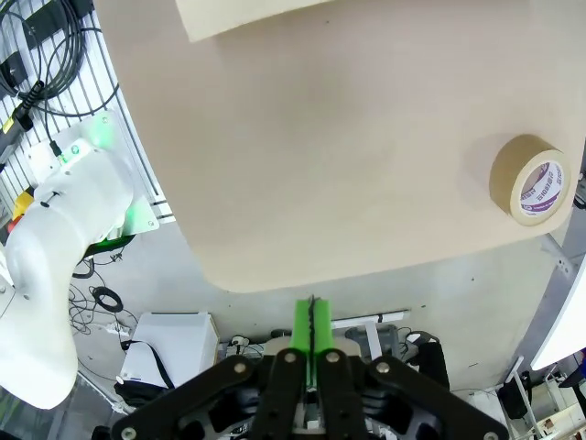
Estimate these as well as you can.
* **further back: pixel (78, 62) or pixel (463, 64):** Pixel (78, 62)
* **pixel (255, 345) distance from viewpoint:** 192.8 centimeters
* **point-to-point distance pixel (387, 137)–pixel (244, 157):** 16.2 centimeters
